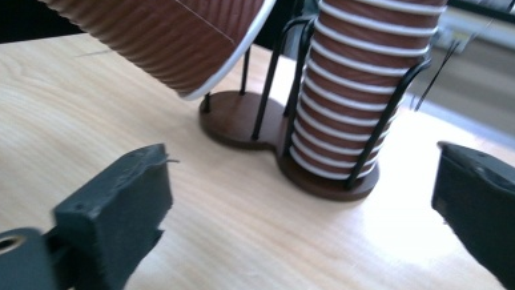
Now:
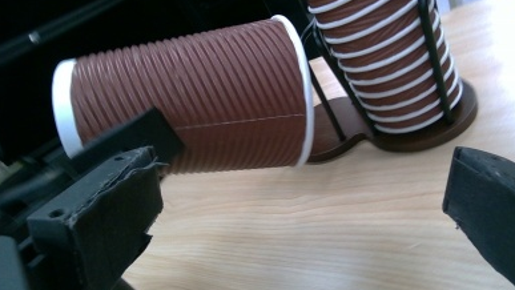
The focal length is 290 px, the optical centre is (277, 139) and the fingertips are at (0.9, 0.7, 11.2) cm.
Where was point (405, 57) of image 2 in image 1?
[359, 111]
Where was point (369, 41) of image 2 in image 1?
[345, 73]
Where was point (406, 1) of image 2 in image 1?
[397, 66]
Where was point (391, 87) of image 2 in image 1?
[330, 125]
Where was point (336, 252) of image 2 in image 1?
[175, 236]
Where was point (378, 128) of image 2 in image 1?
[291, 151]
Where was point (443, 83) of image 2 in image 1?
[369, 153]
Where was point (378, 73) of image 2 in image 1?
[329, 106]
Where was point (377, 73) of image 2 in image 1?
[328, 105]
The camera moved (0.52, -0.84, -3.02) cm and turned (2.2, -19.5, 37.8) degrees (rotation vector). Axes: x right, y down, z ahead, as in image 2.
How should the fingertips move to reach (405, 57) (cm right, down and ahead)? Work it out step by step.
Match in image 1: (359, 111)
Lens distortion: small
Without the rotation = (359, 111) rotated by (-2.2, 19.5, -37.8) degrees = (434, 33)
Parallax in x = 434 - 405 = 29 px
Pixels from centre = 434 - 277 = 157 px
Depth = (focal length * move right - pixels from centre * move ahead) / parallax = (290 * 0.52 - 157 * (-3.02)) / 29 = (150.8 - (-474.14)) / 29 = 624.94 / 29 = 21.5 cm
Right of the camera = (x - centre x) * depth / focal length = (405 - 277) * 21.5 / 290 = 9.5 cm
Down from the camera = (y - centre y) * depth / focal length = (57 - 139) * 21.5 / 290 = -6.1 cm
From the fingertips = (right, down, depth) - fingertips = (9.5, -6.1, 21.5) - (0.9, 0.7, 11.2) = (8.6, -6.8, 10.3) cm
If I closed now, would that point be between the fingertips? no
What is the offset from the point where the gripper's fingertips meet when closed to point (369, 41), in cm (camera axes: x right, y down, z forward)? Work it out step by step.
Match in image 1: (345, 73)
Lens distortion: small
Without the rotation = (345, 73) rotated by (-2.2, 19.5, -37.8) degrees = (392, 13)
Parallax in y = 13 - 41 = -28 px
Pixels from centre = 13 - 139 = -126 px
Depth = (focal length * move down - pixels from centre * move ahead) / parallax = (290 * (-0.84) - (-126) * (-3.02)) / (-28) = (-243.6 - 380.52) / (-28) = -624.12 / (-28) = 22.3 cm
Right of the camera = (x - centre x) * depth / focal length = (369 - 277) * 22.3 / 290 = 7.1 cm
Down from the camera = (y - centre y) * depth / focal length = (41 - 139) * 22.3 / 290 = -7.5 cm
From the fingertips = (right, down, depth) - fingertips = (7.1, -7.5, 22.3) - (0.9, 0.7, 11.2) = (6.2, -8.2, 11.1) cm
If I closed now, would that point be between the fingertips? no
